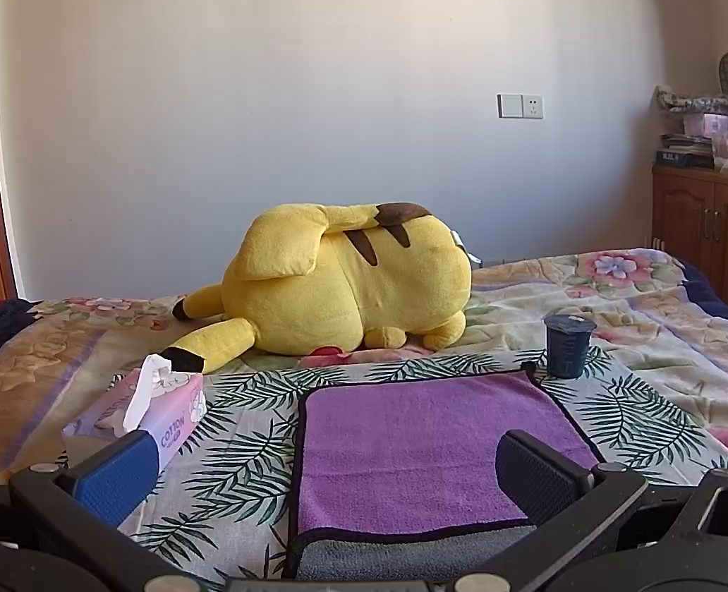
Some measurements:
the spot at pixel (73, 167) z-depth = 5.4 ft
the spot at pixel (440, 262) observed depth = 2.6 ft
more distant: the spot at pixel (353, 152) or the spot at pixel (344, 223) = the spot at pixel (353, 152)
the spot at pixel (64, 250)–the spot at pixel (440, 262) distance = 5.1 ft
